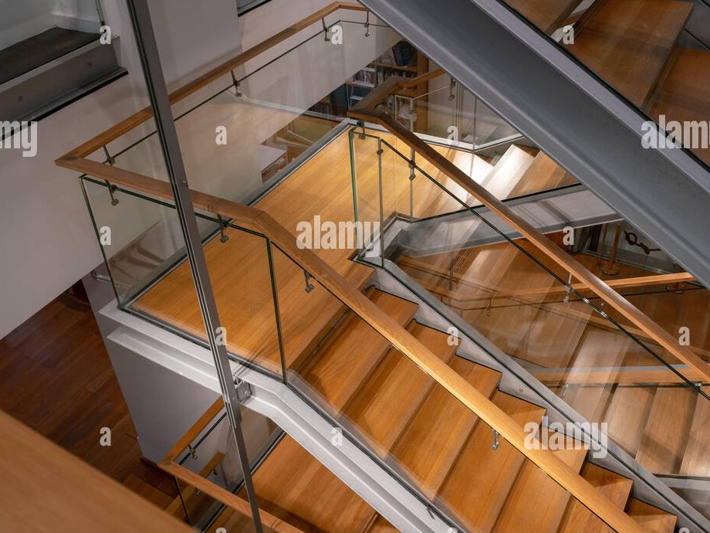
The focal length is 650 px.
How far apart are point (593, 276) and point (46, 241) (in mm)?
2587

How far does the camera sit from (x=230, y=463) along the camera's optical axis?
3566mm

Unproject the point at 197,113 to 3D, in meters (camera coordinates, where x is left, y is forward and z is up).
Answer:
(0.83, 3.40, 0.80)

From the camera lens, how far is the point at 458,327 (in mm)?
3223

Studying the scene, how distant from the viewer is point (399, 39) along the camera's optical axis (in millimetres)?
5512

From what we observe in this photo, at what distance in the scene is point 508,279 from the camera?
2862 millimetres

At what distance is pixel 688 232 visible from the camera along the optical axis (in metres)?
1.25

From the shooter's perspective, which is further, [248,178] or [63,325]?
[63,325]

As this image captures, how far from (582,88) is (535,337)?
1855mm

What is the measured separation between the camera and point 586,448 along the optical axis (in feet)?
10.8

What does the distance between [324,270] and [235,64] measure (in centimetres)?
164

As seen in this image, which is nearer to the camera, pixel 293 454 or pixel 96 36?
pixel 96 36

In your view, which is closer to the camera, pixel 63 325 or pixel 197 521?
pixel 197 521

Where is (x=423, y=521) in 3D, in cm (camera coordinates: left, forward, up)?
(-31, 294, -115)

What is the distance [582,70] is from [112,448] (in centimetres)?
535

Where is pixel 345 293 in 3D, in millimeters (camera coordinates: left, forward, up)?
(38, 2493, -102)

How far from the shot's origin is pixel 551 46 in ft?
4.04

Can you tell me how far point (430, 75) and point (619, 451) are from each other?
9.14 feet

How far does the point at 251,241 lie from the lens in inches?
104

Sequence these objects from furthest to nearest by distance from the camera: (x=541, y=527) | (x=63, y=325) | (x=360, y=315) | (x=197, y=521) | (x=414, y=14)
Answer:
(x=63, y=325)
(x=197, y=521)
(x=541, y=527)
(x=360, y=315)
(x=414, y=14)

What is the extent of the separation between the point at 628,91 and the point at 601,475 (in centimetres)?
256

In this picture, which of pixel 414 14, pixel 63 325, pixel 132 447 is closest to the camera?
pixel 414 14

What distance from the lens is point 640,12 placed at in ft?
6.85
